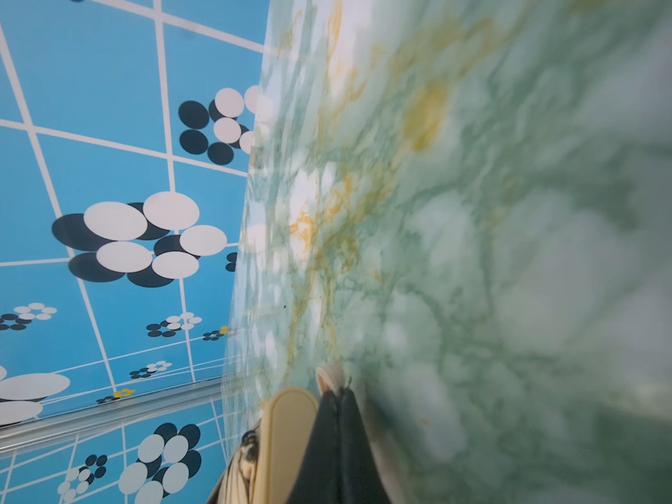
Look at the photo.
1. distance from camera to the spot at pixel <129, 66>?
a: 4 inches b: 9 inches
b: 9 inches
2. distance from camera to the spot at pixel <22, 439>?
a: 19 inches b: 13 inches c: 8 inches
a: 19 inches
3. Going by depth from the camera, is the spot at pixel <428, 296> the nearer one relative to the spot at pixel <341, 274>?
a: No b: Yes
b: Yes
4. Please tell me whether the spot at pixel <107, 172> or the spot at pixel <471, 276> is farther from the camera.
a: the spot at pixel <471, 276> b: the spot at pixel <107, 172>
b: the spot at pixel <107, 172>
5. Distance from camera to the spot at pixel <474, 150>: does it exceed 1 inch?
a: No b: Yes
b: Yes
